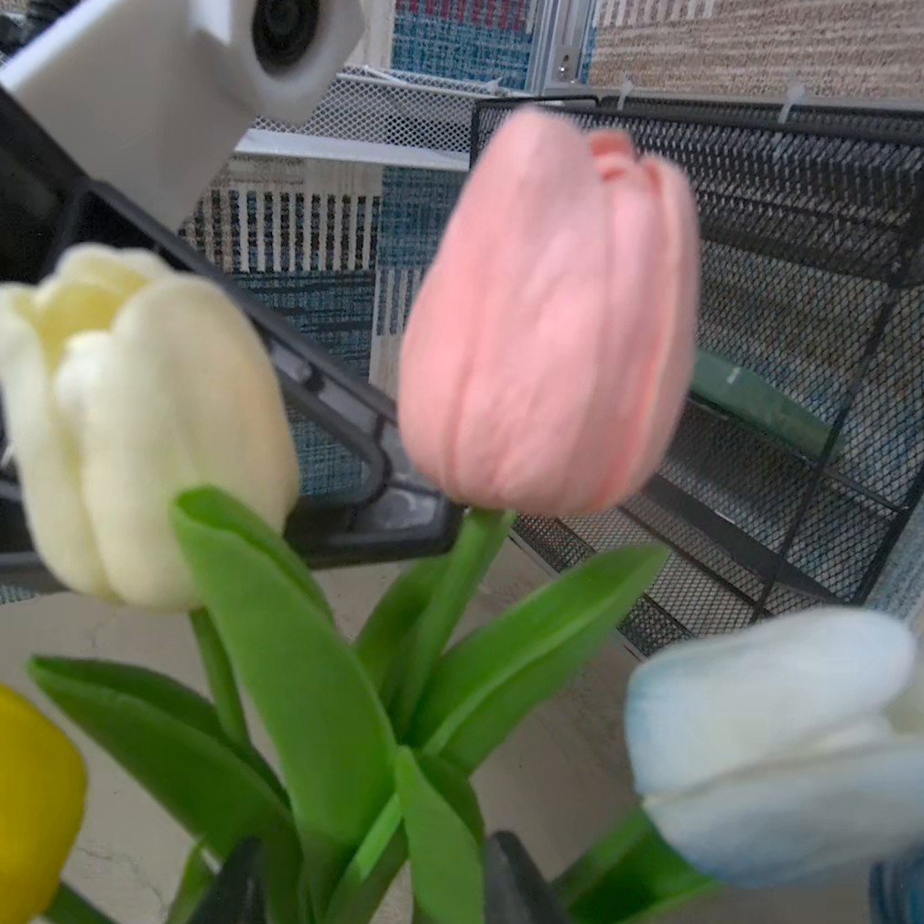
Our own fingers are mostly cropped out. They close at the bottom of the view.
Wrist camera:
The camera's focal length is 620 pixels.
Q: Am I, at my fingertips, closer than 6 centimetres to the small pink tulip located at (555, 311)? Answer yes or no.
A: No
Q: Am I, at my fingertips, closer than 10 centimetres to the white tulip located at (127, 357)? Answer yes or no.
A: Yes
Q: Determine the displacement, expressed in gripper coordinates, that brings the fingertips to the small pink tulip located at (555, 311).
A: Right 2.1 centimetres, then up 7.6 centimetres, then forward 1.6 centimetres
